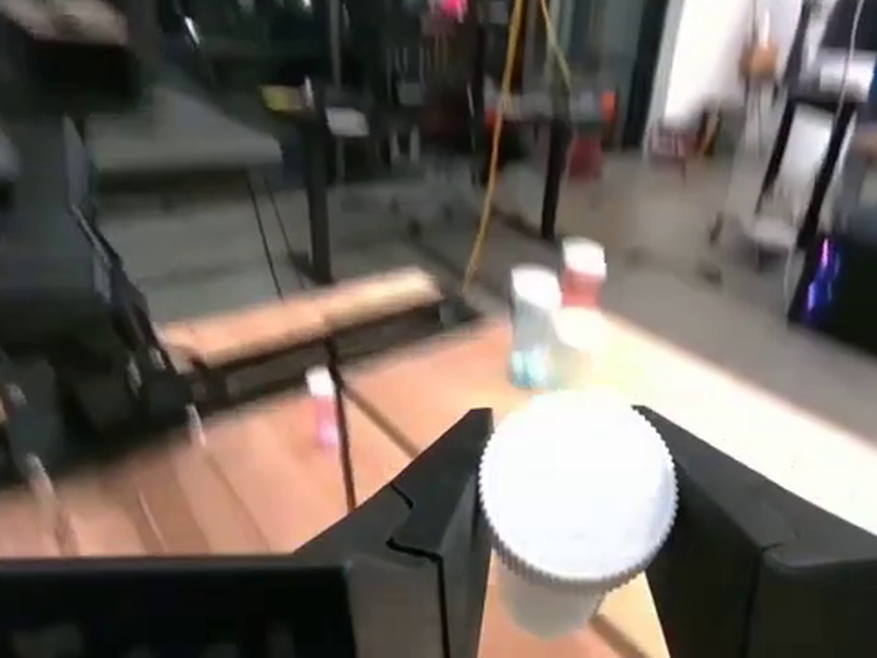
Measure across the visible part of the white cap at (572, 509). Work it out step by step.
Physical size: about 2.5 cm
Edges: (490, 529), (677, 485)
Size in the image = sqrt((677 - 490)^2 + (529 - 485)^2) = 192 px
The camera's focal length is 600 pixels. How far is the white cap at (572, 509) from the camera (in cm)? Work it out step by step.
Depth = focal length * physical size / size in the image = 600 * 2.5 / 192 = 7.8 cm
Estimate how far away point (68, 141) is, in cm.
41.4
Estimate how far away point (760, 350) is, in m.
2.501
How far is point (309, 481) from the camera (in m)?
0.466
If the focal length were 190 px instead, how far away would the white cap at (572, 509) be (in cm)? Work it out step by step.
Depth = focal length * physical size / size in the image = 190 * 2.5 / 192 = 2.5 cm
